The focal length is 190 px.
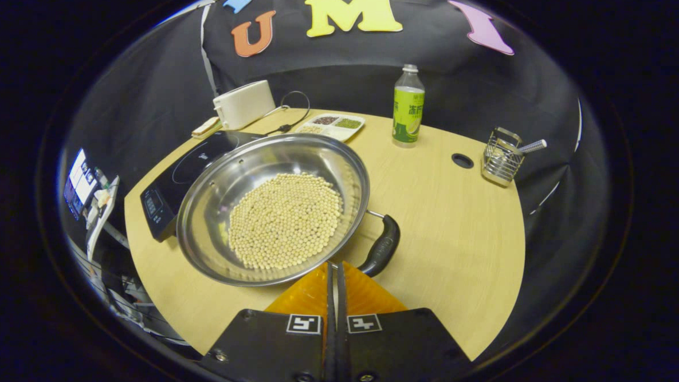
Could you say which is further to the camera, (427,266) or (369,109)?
(369,109)

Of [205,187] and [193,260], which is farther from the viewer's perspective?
[205,187]

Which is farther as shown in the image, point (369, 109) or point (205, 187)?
point (369, 109)

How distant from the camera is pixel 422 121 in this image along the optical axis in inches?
21.54

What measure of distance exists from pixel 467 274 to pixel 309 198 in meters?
0.265

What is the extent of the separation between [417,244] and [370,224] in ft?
0.252

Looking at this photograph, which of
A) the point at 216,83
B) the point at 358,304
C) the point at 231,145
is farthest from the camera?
the point at 216,83

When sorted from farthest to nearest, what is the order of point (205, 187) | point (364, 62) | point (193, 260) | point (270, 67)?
point (270, 67), point (364, 62), point (205, 187), point (193, 260)

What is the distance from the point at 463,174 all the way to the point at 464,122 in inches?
12.29

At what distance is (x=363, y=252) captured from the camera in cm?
23.0

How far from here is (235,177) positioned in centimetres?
28.4

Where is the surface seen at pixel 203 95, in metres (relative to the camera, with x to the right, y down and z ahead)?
(-0.702, -0.573, 0.627)

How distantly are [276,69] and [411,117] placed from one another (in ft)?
2.091

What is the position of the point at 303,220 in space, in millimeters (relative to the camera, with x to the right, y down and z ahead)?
(-50, 47, 247)

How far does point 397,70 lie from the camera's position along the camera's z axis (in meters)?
0.447

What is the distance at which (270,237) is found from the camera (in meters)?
0.230

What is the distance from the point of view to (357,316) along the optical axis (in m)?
0.066

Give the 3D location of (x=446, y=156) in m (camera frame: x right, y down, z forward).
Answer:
(0.247, -0.090, 0.363)

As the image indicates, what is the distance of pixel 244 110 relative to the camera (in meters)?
0.530

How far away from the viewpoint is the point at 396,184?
31.5 cm

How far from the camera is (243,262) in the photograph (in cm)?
19.9

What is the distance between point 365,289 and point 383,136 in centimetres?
42.6

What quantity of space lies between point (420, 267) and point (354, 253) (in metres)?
0.090
